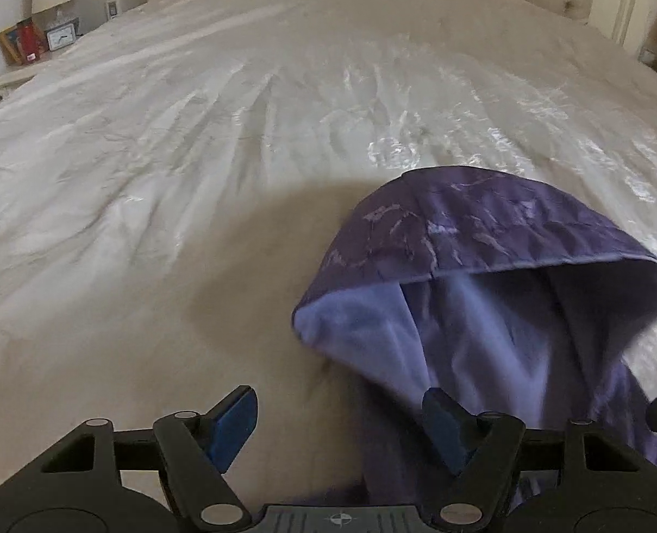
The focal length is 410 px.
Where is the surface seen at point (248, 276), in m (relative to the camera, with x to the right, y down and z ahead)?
(-0.051, 0.006, 0.258)

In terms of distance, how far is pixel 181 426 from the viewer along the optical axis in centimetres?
9.3

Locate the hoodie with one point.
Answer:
(481, 275)

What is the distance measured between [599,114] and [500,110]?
0.206 metres

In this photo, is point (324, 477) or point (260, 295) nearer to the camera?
point (324, 477)

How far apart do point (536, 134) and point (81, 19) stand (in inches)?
53.66

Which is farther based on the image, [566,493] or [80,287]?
[80,287]

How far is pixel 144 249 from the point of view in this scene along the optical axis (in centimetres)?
26.7

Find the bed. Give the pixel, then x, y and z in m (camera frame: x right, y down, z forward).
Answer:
[182,157], at (-0.135, -0.103, 0.354)

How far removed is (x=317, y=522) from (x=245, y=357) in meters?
0.165

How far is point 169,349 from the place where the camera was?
8.46 inches

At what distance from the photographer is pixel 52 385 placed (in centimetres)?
18.9

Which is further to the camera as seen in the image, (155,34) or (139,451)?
(155,34)

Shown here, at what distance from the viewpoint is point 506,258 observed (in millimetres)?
184

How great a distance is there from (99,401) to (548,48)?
95.5cm

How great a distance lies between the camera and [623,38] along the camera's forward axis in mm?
843

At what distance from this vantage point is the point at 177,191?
0.317 m

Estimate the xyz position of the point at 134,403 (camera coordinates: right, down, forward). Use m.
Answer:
(-0.104, 0.070, 0.190)

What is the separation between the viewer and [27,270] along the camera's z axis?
0.244m
